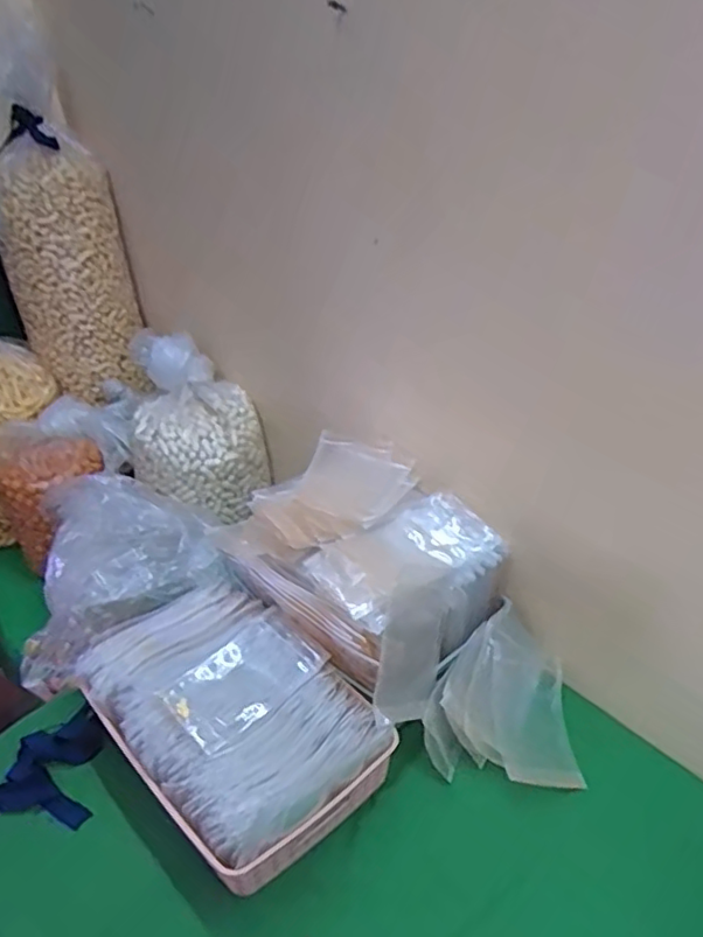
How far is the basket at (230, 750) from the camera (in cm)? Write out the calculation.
Edge pixels: (143, 616), (320, 840)
Physical size ~ 32.1 cm
Apparent size = sqrt((320 - 143)**2 + (840 - 616)**2) = 285 px
Focal length ~ 720 px
Depth = focal length * physical size / apparent size = 720 * 32.1 / 285 = 81.1 cm
